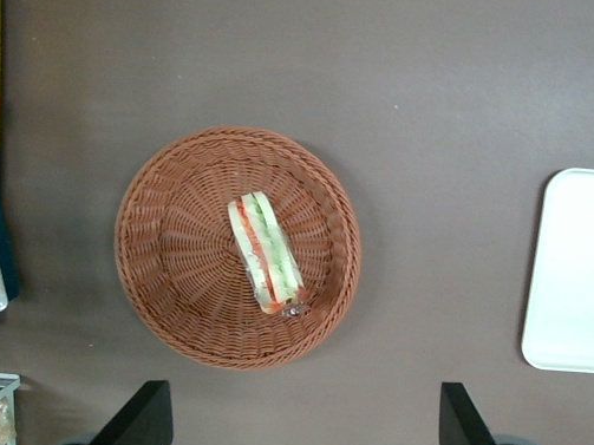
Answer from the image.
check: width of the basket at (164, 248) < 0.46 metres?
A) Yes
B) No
A) Yes
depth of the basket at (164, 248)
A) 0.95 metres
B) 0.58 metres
B) 0.58 metres
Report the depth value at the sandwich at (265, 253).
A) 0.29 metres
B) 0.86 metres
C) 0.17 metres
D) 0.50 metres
D) 0.50 metres
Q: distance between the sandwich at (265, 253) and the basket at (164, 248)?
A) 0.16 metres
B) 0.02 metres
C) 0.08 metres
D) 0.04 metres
A) 0.16 metres
